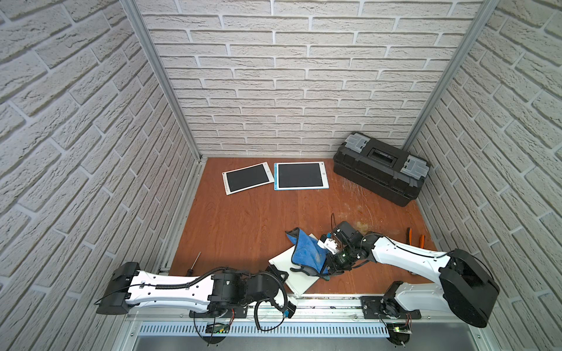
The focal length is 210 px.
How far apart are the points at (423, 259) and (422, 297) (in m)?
0.142
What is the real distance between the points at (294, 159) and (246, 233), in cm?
50.8
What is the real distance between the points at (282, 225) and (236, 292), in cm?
42.7
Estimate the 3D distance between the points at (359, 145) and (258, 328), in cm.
84.7
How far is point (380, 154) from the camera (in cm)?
100.3
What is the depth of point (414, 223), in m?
0.970
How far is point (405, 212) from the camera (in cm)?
100.9
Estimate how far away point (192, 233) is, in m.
0.932
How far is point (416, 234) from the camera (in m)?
0.935
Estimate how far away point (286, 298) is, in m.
0.558
